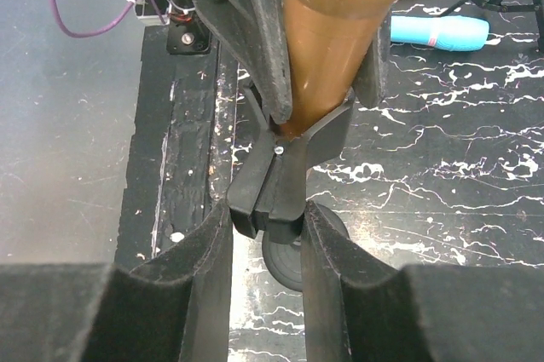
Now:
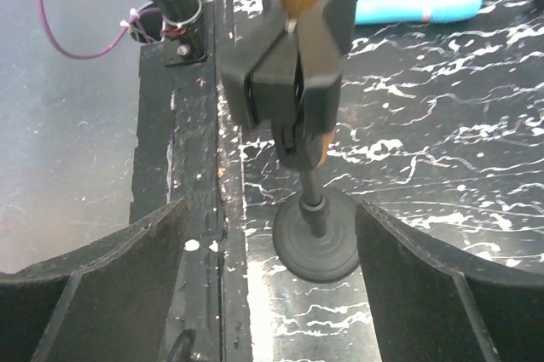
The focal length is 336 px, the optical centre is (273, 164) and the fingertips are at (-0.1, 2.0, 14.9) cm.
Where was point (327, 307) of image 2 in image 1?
[291, 310]
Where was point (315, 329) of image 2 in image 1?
[278, 327]
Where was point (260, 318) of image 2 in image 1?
[232, 312]
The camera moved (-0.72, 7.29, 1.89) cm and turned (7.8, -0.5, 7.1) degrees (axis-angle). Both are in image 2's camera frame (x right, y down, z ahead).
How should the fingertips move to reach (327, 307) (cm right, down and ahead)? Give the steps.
In image 1: (291, 310)
Lens distortion: small
With the camera's turn undone = (291, 310) rotated by (-7.8, 0.5, -7.1) degrees = (318, 364)
Disparity in y = 364 − 307 = 57 px
Pixels from centre = 364 − 164 = 200 px
Depth = (focal length × move down − pixels from centre × move ahead) ÷ disparity = (336 × 7.29 − 200 × 1.89) ÷ 57 = (2449.44 − 378) ÷ 57 = 2071.44 ÷ 57 = 36.3 cm
Right of the camera ≈ 5.9 cm
Down from the camera ≈ 15.7 cm
Offset = (right, down, depth) − fingertips = (5.9, 15.7, 36.3) − (-0.1, 2.0, 14.9) = (6.0, 13.7, 21.4) cm
Is that point where the fingertips would close? no
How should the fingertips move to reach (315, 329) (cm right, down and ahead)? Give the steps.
In image 1: (278, 327)
Lens distortion: small
With the camera's turn undone = (278, 327) rotated by (-7.8, 0.5, -7.1) degrees = (306, 386)
Disparity in y = 386 − 329 = 57 px
Pixels from centre = 386 − 164 = 222 px
Depth = (focal length × move down − pixels from centre × move ahead) ÷ disparity = (336 × 7.29 − 222 × 1.89) ÷ 57 = (2449.44 − 419.58) ÷ 57 = 2029.86 ÷ 57 = 35.6 cm
Right of the camera ≈ 4.6 cm
Down from the camera ≈ 17.7 cm
Offset = (right, down, depth) − fingertips = (4.6, 17.7, 35.6) − (-0.1, 2.0, 14.9) = (4.7, 15.7, 20.7) cm
Is that point where the fingertips would close? no
